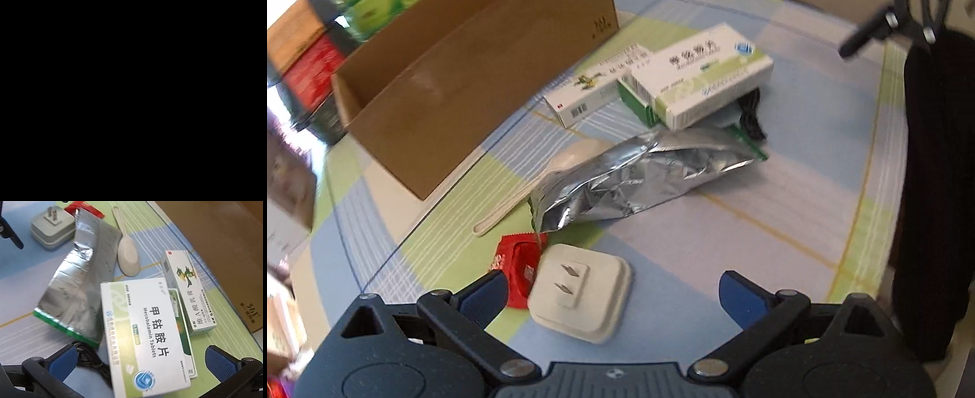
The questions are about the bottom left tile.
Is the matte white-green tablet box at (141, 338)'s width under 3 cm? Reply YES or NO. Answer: NO
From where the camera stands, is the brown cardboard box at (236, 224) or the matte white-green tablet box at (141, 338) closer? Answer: I'd say the matte white-green tablet box.
